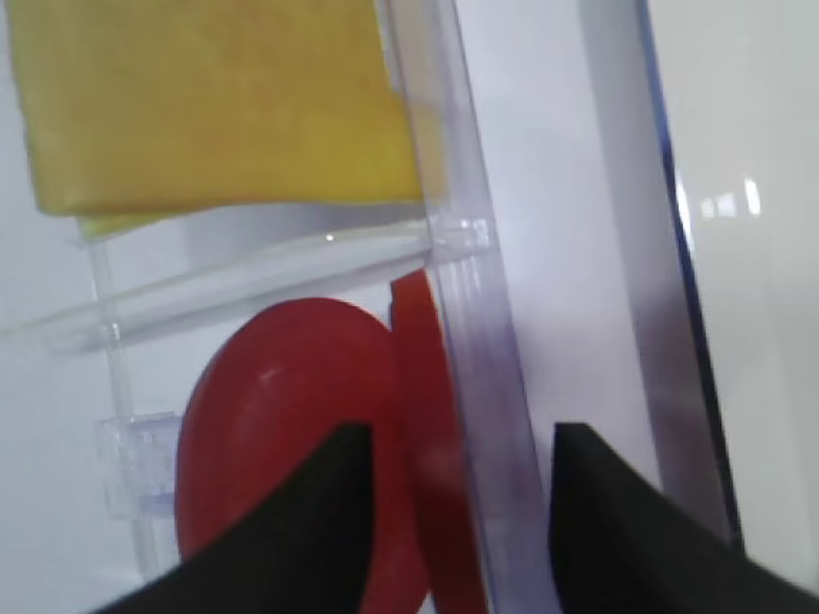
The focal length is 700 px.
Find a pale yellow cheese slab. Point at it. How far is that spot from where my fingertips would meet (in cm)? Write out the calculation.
Where the fingertips would meet: pixel (465, 472), depth ≈ 12.1 cm
Pale yellow cheese slab: pixel (215, 102), depth ≈ 15.2 cm
Forward = object depth − fingertip depth = 15.2 − 12.1 = 3.1 cm
Right of the fingertips ≈ -5.4 cm
Down from the fingertips ≈ -7.3 cm
Total distance = √(forward² + right² + down²) = √(3.1² + (-5.4)² + (-7.3)²) = 9.6 cm
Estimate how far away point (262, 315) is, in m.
0.151
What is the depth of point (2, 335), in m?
0.326
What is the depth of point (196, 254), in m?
0.250
